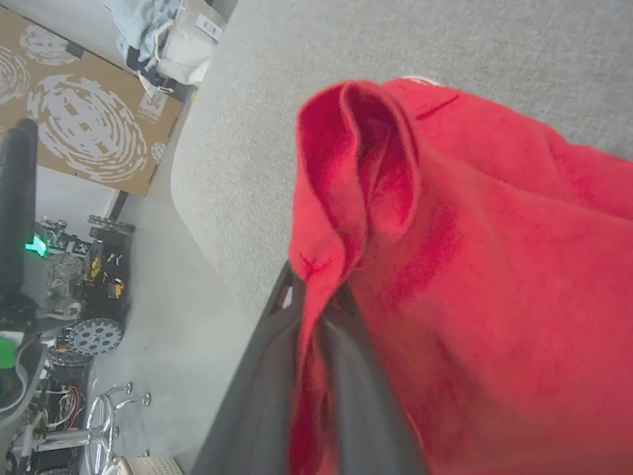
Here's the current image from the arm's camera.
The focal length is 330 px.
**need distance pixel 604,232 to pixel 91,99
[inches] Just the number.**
76

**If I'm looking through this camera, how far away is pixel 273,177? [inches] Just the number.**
11

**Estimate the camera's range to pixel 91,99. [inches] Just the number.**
59

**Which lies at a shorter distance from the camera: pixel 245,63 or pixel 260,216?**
pixel 260,216

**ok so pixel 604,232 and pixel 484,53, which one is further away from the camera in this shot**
pixel 484,53

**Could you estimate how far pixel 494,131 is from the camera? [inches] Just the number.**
5

